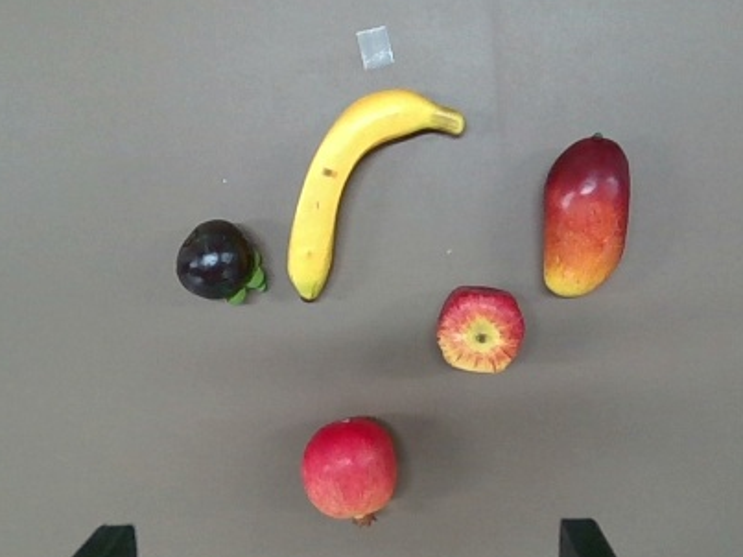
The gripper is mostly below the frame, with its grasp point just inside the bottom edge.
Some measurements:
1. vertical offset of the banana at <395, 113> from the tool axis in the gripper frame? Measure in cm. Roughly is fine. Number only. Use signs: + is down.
-14
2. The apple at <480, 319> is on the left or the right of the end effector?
right
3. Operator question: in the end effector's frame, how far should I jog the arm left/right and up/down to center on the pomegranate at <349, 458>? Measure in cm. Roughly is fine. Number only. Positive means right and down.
[-3, 12]
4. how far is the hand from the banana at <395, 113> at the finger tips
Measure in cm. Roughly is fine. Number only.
41
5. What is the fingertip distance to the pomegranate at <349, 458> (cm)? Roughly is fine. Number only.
39
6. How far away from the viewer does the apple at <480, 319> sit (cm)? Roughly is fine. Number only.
53
